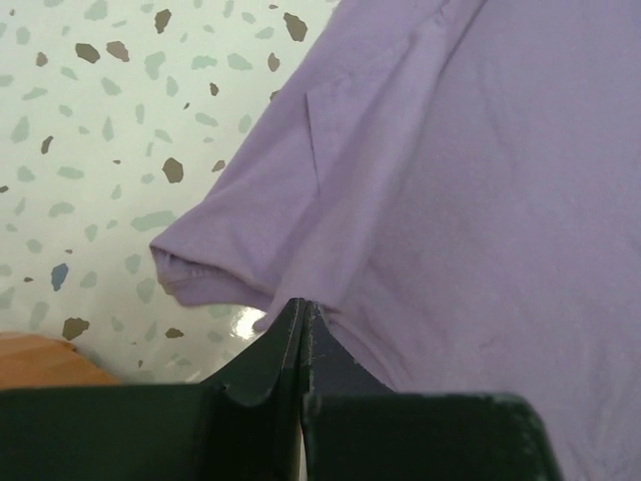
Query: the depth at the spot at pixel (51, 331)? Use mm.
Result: 272 millimeters
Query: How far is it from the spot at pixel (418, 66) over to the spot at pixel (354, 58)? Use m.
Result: 0.047 meters
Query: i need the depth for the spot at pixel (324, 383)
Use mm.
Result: 75 millimeters
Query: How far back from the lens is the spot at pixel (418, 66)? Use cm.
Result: 28.0 centimeters
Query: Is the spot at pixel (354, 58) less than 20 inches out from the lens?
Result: yes
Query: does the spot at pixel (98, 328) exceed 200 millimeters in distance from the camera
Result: yes
